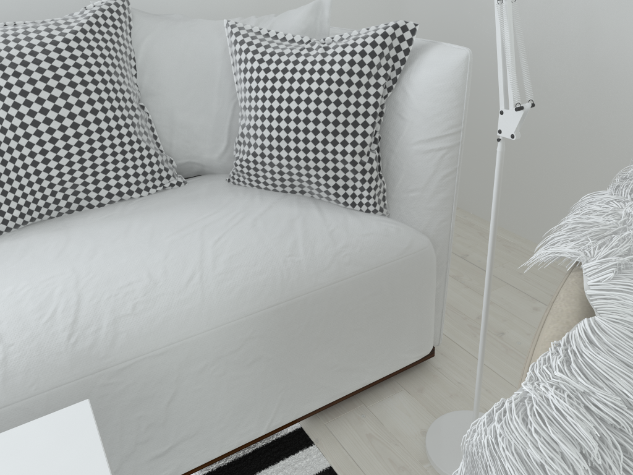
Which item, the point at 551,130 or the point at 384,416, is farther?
the point at 551,130

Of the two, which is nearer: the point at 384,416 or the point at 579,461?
the point at 579,461

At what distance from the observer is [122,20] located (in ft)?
4.35

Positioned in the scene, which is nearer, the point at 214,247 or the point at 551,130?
the point at 214,247

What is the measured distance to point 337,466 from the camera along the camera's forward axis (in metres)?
1.15

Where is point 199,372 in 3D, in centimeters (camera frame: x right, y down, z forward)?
(-21, 25, 101)

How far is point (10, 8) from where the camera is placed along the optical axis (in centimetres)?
155

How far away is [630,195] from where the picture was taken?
0.60 m

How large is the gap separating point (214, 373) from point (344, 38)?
2.50 ft

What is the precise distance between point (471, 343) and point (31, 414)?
1054 millimetres

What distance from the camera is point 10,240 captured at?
114cm

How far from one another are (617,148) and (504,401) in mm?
1417

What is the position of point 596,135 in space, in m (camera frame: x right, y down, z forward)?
(0.82, -0.30, 1.61)

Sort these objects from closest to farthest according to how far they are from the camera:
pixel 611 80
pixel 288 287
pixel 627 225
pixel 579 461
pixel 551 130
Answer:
pixel 579 461 < pixel 627 225 < pixel 288 287 < pixel 611 80 < pixel 551 130

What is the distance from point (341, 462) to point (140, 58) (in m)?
1.06

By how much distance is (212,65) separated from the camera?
1.38m

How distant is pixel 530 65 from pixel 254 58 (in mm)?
982

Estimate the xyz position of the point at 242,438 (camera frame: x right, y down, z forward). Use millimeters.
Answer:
(-153, 413, 1124)

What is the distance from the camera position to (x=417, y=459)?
3.77 ft

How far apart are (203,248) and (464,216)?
134 centimetres

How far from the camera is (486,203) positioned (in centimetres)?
209

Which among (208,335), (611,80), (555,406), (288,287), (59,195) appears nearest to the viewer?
(555,406)

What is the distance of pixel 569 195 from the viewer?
1.75m
